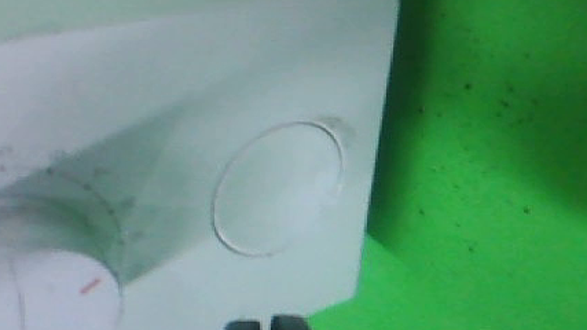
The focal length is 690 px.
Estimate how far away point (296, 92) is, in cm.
13.7
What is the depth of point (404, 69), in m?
0.169
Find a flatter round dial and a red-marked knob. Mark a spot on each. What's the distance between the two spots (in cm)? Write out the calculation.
Flatter round dial: pixel (275, 190), depth ≈ 14.8 cm
Red-marked knob: pixel (2, 299), depth ≈ 11.2 cm
Offset in the image plane ≈ 4.9 cm
Depth offset = 14.8 - 11.2 = 3.6 cm
Distance = √(offset in the image plane² + depth offset²) = √(4.9² + 3.6²) = 6.1 cm
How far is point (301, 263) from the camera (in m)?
0.167
